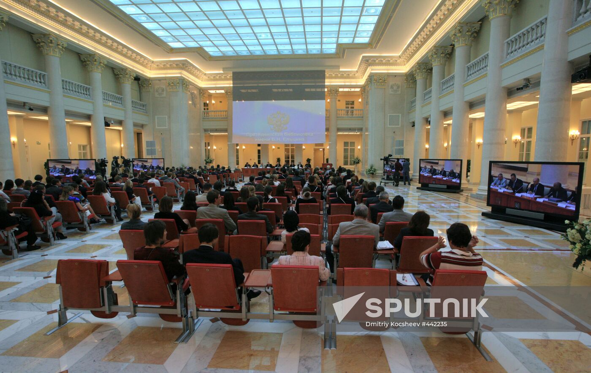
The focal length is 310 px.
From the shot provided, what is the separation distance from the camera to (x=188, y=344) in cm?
283

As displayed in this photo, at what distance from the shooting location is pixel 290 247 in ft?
12.8

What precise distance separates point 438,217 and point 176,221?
686cm

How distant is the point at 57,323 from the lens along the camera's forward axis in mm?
3182

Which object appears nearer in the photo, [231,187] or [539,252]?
[539,252]

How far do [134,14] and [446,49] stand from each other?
15.8m

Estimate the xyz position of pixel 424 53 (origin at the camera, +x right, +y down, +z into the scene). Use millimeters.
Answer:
(7414, -7656, 17688)

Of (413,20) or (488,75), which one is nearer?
(488,75)

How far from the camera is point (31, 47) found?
46.6 ft

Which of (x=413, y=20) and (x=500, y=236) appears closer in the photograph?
(x=500, y=236)

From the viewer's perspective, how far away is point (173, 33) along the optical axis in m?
17.3

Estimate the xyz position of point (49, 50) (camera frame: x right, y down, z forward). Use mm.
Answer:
(-11546, -6362, 14422)

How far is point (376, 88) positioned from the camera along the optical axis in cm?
2214

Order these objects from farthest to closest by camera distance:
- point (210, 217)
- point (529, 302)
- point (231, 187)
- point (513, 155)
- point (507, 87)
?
point (513, 155), point (507, 87), point (231, 187), point (210, 217), point (529, 302)

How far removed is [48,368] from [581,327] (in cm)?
483

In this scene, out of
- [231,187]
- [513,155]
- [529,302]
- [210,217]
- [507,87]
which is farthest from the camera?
[513,155]

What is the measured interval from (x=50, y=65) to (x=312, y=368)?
18123 mm

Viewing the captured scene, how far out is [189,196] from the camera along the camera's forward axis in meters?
5.97

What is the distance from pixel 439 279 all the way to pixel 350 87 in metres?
25.2

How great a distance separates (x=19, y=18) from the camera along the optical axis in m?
12.7

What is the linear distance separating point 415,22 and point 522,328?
16463 mm

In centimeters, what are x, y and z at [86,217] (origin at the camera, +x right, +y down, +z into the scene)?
(-477, 72, 702)

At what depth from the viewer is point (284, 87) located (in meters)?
23.6
